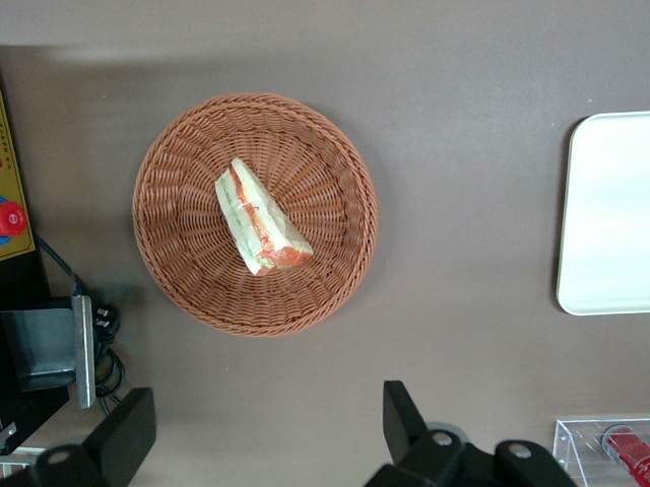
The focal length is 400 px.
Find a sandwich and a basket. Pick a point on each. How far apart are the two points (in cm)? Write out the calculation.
Sandwich: at (269, 244), depth ≈ 40.3 cm
Basket: at (308, 164), depth ≈ 49.2 cm
Gap across the image ≈ 10.6 cm
Depth gap = 49.2 - 40.3 = 8.9 cm
Total distance = √(gap across the image² + depth gap²) = √(10.6² + 8.9²) = 13.8 cm
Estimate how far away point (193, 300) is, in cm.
50.6
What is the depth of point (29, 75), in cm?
48.6
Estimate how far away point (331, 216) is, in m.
0.509
